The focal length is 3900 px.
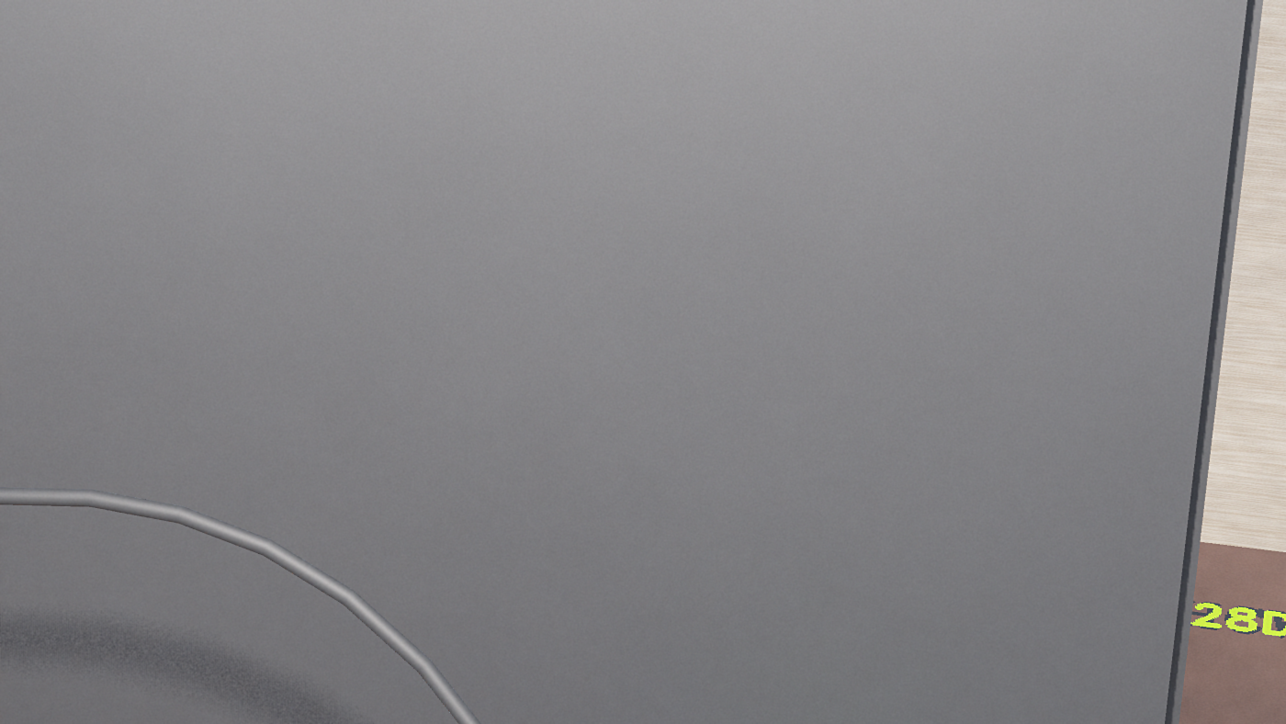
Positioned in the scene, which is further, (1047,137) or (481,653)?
(481,653)

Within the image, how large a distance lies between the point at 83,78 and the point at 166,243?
0.150ft

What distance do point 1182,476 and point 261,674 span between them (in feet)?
0.78

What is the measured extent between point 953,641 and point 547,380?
0.390ft

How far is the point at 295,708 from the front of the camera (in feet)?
3.24

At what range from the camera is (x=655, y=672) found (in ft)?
3.17

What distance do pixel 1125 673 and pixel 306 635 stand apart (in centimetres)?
20.3

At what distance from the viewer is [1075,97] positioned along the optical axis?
0.87 meters

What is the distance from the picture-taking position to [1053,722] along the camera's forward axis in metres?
0.95

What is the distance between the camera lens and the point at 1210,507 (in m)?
2.86

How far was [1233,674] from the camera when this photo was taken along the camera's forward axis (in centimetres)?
122.8

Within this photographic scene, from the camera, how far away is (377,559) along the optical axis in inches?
37.78

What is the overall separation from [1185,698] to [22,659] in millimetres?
398

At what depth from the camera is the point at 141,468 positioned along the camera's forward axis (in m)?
0.96

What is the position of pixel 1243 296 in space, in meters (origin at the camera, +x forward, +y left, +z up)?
(3.128, -0.482, 0.053)

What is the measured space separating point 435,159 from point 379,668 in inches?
5.75

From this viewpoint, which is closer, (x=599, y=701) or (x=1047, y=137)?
(x=1047, y=137)

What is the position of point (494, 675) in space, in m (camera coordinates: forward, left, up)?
(0.972, 0.037, -0.078)

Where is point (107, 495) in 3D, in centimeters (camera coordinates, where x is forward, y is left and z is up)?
(87.5, 12.0, -3.0)

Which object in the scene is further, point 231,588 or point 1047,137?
point 231,588

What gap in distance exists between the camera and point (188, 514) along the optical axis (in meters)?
0.87
